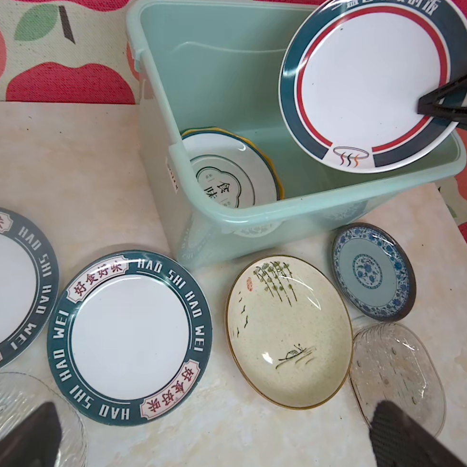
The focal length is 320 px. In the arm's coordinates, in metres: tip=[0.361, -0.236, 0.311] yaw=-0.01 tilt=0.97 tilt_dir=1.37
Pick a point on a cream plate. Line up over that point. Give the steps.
Cream plate: pixel (289, 333)
Where the gripper would land: (143, 414)
Error right in the image ≈ 0.183 m
Error up in the image ≈ 0.088 m
Image right, in the arm's axes = (cos(yaw), sin(yaw)) = (cos(-0.01), sin(-0.01)) = (1.000, -0.010)
Image up, in the arm's axes = (-sin(yaw), cos(yaw)) = (0.010, 1.000)
Move = error right × image right + error up × image up = 0.183 × (1.000, -0.010) + 0.088 × (0.010, 1.000) = (0.184, 0.086) m
Goal = tip + move = (0.361, -0.236) + (0.184, 0.086) = (0.545, -0.150) m
Distance to move = √(0.184² + 0.086²) = 0.203 m
Lined up before the move (within 0.02 m)? 0.203 ≥ 0.02, so no
